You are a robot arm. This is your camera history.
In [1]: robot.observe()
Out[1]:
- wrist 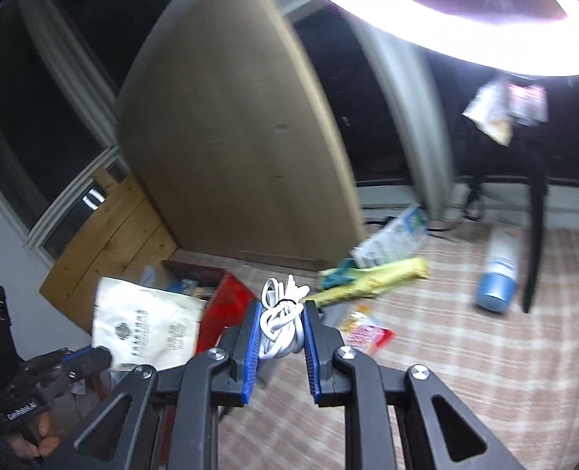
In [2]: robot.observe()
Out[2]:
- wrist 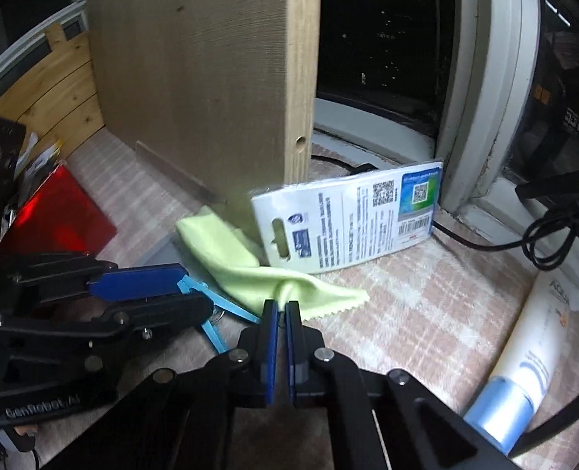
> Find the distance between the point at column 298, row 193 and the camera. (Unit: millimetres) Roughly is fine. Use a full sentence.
In this image, the depth of the point at column 298, row 193 is roughly 110 mm.
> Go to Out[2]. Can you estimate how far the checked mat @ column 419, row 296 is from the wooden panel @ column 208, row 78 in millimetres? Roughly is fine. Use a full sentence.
The checked mat @ column 419, row 296 lies at a distance from the wooden panel @ column 208, row 78 of about 168 mm.
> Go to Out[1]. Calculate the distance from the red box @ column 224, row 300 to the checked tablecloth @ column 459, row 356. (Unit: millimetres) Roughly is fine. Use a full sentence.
A string stretched from the red box @ column 224, row 300 to the checked tablecloth @ column 459, row 356 would measure 277 mm.
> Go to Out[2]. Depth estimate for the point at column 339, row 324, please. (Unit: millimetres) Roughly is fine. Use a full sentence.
The distance between the camera and the point at column 339, row 324 comes out to 123 mm.
